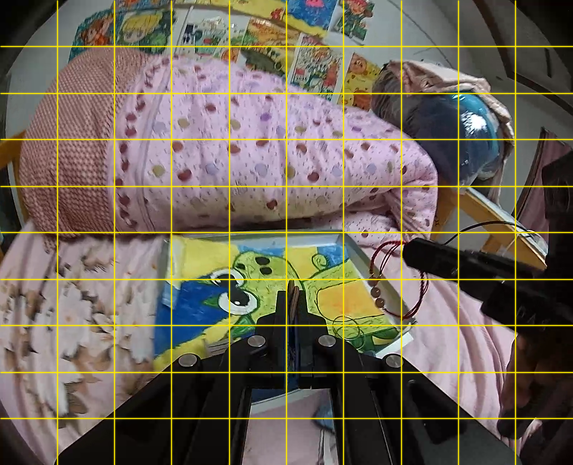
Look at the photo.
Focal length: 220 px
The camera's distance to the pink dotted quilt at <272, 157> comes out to 30.3 cm.
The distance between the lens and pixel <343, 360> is 6.6 cm.
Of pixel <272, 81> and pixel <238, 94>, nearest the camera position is pixel <238, 94>.
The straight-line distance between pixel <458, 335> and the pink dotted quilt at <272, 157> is 46.7 cm.
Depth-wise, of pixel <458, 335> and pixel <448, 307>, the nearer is pixel <458, 335>.
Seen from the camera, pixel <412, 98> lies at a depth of 47.0 cm.
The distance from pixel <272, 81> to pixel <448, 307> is 60.6 cm.
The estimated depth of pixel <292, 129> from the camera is 31.9 cm.
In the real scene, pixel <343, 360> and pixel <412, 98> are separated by 70.5 cm, point to point.
